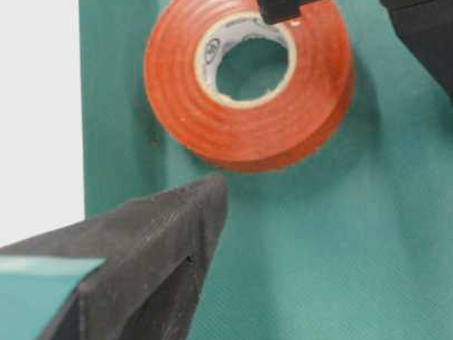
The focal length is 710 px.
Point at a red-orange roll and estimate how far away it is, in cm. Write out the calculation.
Pixel: (269, 132)
Endpoints: (152, 36), (346, 111)
Size in pixels = √((346 - 152)² + (111 - 36)²) = 208 px
True size ≈ 7.5 cm
Distance from the camera = focal length · true size / size in pixels = 710 · 7.5 / 208 = 25.6 cm
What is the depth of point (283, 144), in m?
0.24
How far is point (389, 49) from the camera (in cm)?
26.6
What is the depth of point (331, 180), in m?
0.26
